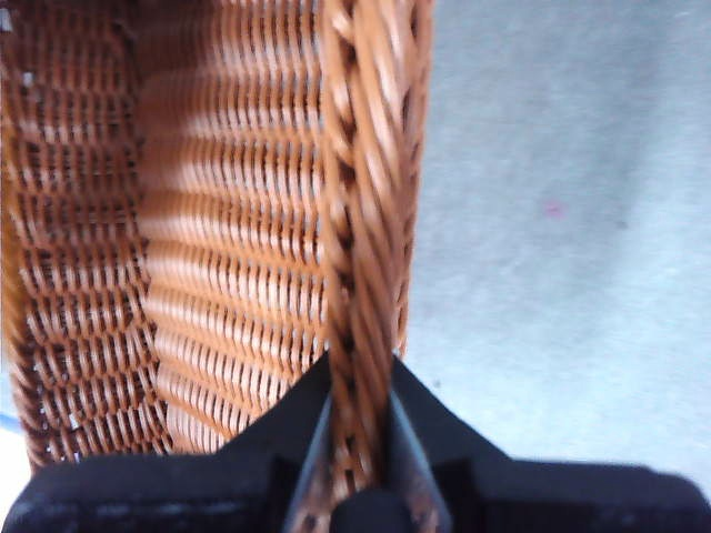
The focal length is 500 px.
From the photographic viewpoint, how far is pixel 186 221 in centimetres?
22.4

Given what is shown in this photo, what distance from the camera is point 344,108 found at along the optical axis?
0.10m

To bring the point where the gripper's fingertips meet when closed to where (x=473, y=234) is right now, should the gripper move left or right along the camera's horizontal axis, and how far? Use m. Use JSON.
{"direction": "right", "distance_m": 0.067}

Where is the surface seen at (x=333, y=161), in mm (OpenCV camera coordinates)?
(-6, -21, 103)

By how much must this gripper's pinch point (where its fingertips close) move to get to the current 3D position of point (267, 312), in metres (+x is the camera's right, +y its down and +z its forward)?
(-0.038, -0.007, 0.063)

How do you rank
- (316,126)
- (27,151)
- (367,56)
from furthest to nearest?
(27,151) → (316,126) → (367,56)

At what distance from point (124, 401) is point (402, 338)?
0.16 meters

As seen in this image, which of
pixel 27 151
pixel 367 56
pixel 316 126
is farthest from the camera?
pixel 27 151

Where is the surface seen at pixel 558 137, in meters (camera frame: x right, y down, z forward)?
(0.110, -0.073, 0.285)

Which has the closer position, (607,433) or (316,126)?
(316,126)

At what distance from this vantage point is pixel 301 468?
0.201 ft

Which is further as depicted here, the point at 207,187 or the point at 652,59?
the point at 652,59

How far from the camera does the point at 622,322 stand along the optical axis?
29.1 cm

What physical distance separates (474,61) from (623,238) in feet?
0.43

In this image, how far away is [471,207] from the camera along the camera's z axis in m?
0.30

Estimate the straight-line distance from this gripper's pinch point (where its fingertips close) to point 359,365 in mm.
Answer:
28

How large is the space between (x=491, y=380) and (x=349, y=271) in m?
0.24

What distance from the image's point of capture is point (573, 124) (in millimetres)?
282

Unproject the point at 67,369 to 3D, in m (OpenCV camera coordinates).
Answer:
(-0.134, 0.047, 0.226)

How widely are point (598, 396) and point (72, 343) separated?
28.5 centimetres

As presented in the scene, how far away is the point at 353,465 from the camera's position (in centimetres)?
11.0

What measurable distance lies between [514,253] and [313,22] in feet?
0.61

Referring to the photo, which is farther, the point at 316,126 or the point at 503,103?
the point at 503,103

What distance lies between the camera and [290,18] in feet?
0.58

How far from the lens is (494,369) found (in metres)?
0.32

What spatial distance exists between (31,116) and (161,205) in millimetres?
62

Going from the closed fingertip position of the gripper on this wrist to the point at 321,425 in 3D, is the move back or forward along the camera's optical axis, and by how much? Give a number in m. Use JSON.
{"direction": "back", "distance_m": 0.041}
